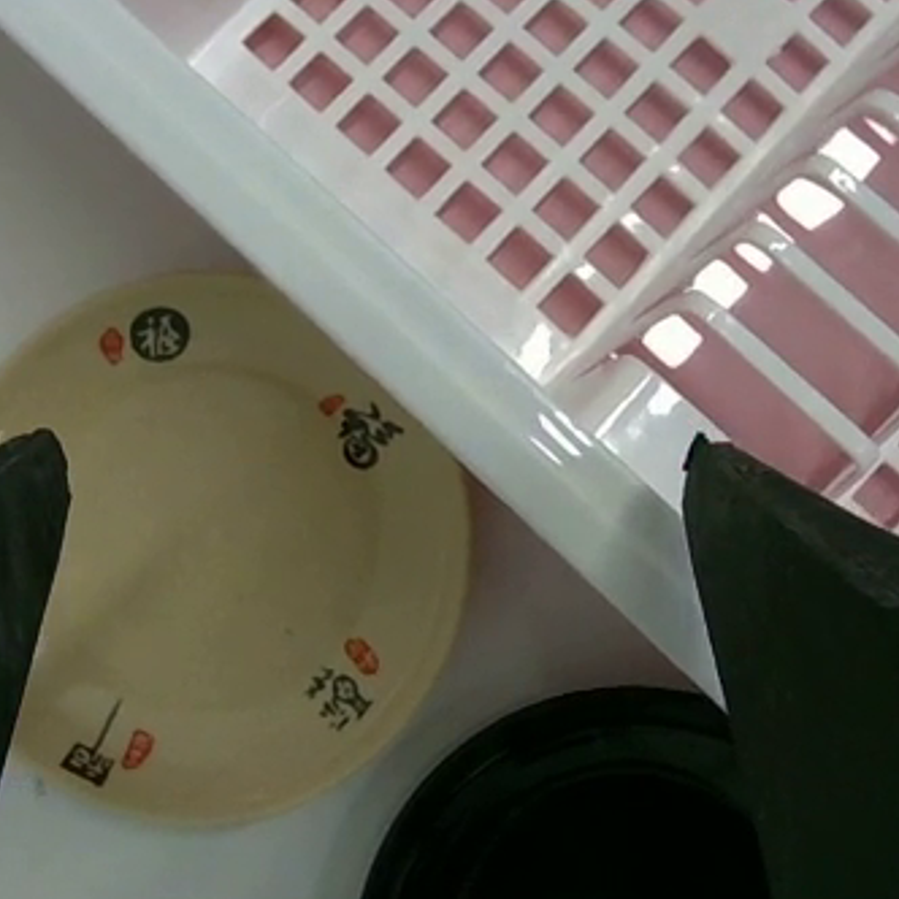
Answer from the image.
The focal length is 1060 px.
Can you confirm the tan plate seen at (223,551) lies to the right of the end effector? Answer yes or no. No
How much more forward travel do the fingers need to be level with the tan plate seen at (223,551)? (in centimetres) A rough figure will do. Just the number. 7
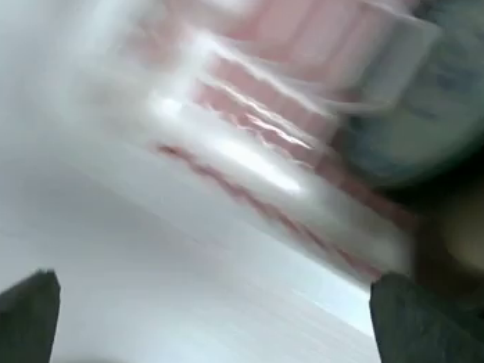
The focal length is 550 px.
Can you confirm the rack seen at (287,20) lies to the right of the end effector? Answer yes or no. Yes
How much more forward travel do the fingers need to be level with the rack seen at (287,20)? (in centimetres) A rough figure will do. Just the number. 20
